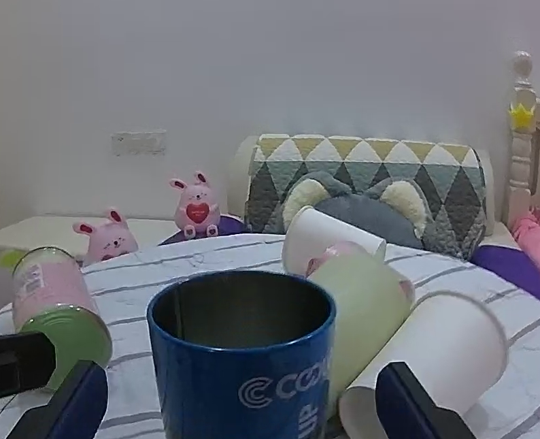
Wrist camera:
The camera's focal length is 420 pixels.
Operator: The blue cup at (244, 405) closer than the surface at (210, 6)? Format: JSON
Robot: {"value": true}
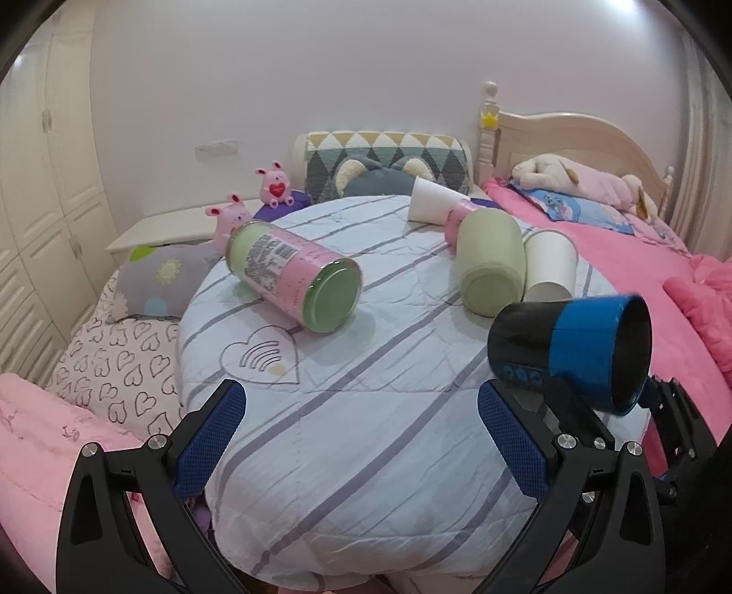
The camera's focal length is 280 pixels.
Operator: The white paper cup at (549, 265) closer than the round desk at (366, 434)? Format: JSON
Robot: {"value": false}
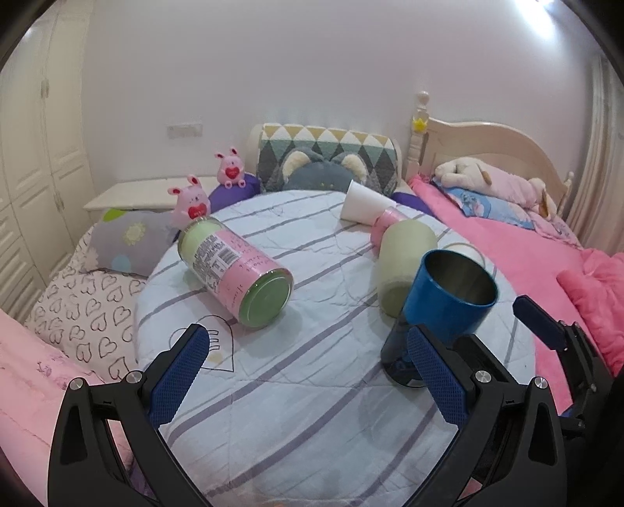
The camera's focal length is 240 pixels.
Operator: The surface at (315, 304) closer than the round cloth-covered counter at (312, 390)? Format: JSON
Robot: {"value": false}
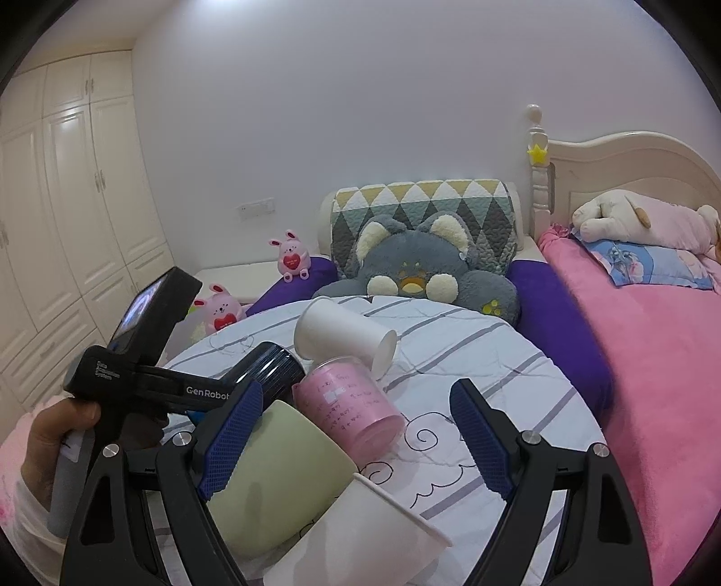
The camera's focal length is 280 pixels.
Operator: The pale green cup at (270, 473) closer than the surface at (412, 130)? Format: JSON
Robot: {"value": true}
